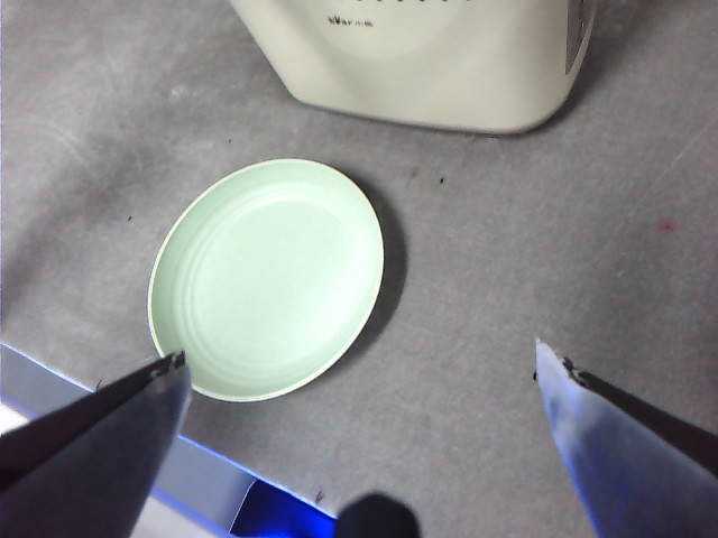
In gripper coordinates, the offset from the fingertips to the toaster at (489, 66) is 7.6 centimetres right, 7.5 centimetres up and 22.5 centimetres forward.
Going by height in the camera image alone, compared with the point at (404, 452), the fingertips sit higher.
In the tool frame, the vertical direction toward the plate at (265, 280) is down.
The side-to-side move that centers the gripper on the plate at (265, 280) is 8.1 centimetres left.
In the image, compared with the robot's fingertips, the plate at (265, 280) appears higher.
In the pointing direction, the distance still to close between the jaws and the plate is 25.5 centimetres.
